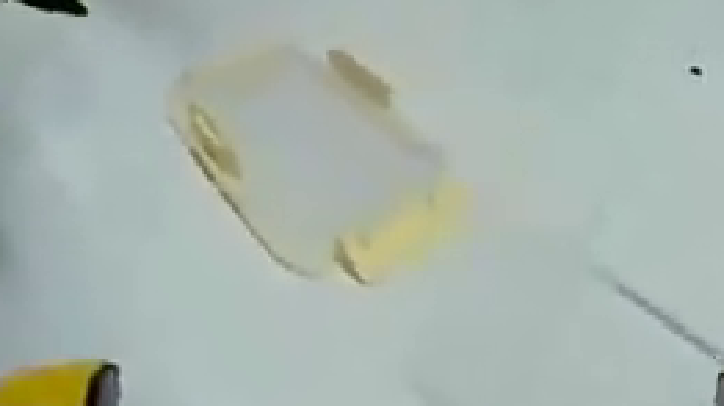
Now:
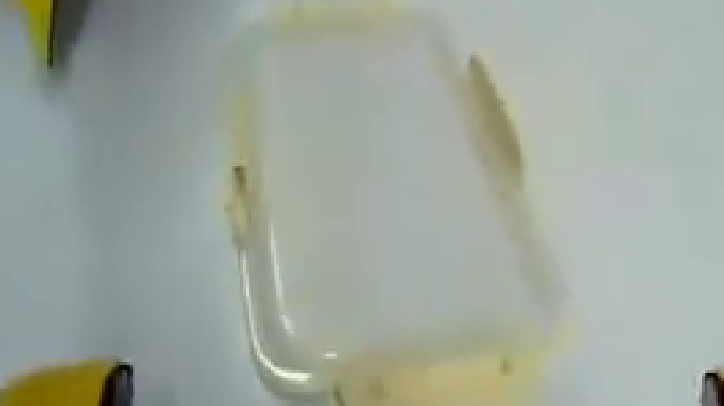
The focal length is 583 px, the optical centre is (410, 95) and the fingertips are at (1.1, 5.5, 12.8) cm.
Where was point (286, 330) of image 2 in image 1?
[285, 236]
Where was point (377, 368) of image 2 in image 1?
[353, 234]
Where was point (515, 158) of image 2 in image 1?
[381, 93]
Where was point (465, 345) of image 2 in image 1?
[401, 202]
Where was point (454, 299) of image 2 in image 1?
[381, 182]
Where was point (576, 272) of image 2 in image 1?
[450, 143]
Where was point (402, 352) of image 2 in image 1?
[364, 219]
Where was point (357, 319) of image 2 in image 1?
[326, 215]
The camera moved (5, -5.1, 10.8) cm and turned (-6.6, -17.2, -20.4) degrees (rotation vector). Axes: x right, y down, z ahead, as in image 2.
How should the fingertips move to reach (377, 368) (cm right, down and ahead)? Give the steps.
In image 1: (353, 234)
Lens distortion: too large to triangulate
Depth by eye ≈ 17.3 cm
Right of the camera ≈ -1.1 cm
Down from the camera ≈ 8.8 cm
From the fingertips = (right, down, depth) − fingertips = (-1.1, 8.8, 17.3) − (1.1, 5.5, 12.8) = (-2.2, 3.3, 4.5) cm
Between the fingers? no
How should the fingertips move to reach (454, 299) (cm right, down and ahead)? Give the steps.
In image 1: (381, 182)
Lens distortion: small
Corrected for the turn = (381, 182) rotated by (6.6, 17.2, 20.4) degrees = (538, 132)
Parallax in y = 132 − 299 = -167 px
Pixels from centre = 132 − 95 = 37 px
Depth = (focal length × move down − pixels from centre × move ahead) / parallax = (583 × (-5.1) − 37 × 10.8) / (-167) = (-2973.3 − 399.6) / (-167) = -3372.9 / (-167) = 20.2 cm
Right of the camera ≈ 1.6 cm
Down from the camera ≈ 7.4 cm
From the fingertips = (right, down, depth) − fingertips = (1.6, 7.4, 20.2) − (1.1, 5.5, 12.8) = (0.5, 1.9, 7.4) cm
Between the fingers? no
